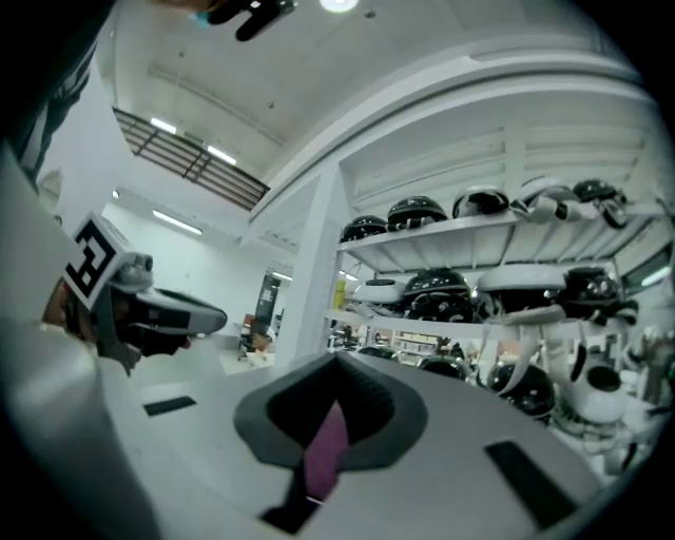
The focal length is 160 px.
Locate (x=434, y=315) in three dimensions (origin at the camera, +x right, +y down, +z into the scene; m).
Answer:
(0.367, 0.168, 0.542)

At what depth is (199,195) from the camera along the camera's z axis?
2.342m

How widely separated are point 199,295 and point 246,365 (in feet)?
6.287

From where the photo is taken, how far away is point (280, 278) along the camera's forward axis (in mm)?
4654

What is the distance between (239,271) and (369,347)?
398.2 centimetres

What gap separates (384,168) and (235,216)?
296.4 cm

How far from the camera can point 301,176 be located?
1716mm

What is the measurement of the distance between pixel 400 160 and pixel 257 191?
332.9 cm

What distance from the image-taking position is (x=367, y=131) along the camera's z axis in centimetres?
107.2

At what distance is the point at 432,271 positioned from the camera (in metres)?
0.640

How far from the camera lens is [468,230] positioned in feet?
1.746

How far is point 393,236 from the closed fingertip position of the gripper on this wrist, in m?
0.739

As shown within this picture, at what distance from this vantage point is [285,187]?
1955mm

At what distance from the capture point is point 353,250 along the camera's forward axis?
96.0cm

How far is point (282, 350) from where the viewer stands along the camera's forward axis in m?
0.888

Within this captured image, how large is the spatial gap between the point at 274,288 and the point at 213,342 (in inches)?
85.20

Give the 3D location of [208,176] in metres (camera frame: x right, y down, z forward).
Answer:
(-2.592, -1.911, 2.378)

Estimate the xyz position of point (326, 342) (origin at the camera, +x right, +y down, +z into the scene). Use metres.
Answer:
(-0.068, 0.420, 0.903)

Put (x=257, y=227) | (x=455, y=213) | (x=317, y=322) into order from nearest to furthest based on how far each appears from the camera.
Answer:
(x=455, y=213)
(x=317, y=322)
(x=257, y=227)

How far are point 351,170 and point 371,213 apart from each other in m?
0.978

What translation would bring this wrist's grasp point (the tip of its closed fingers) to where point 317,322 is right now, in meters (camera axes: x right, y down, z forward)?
(-0.110, 0.245, 0.807)

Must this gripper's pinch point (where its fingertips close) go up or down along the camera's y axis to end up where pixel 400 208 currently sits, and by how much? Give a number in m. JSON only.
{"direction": "up", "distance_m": 0.363}

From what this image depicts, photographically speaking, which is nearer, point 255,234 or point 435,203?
point 435,203

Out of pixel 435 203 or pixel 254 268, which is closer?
pixel 435 203

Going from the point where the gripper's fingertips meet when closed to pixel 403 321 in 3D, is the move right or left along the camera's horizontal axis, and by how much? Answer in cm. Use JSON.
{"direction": "right", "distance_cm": 27.2}

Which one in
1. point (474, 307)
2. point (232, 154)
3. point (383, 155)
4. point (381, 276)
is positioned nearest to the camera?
point (474, 307)

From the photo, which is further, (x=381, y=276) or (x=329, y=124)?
(x=329, y=124)
